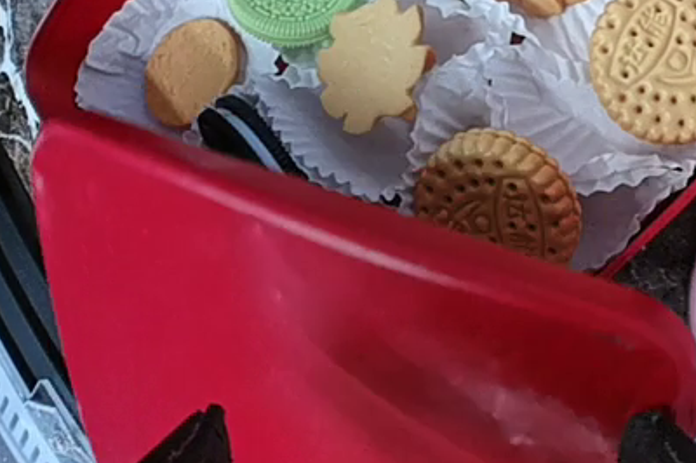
1. Would rotating the camera to the right push the cookie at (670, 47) further from the centre of view?
[1] no
[2] yes
1
2. If the cookie must leave the photo by the nearest side, which way does it travel, right or left?
[1] right
[2] left
1
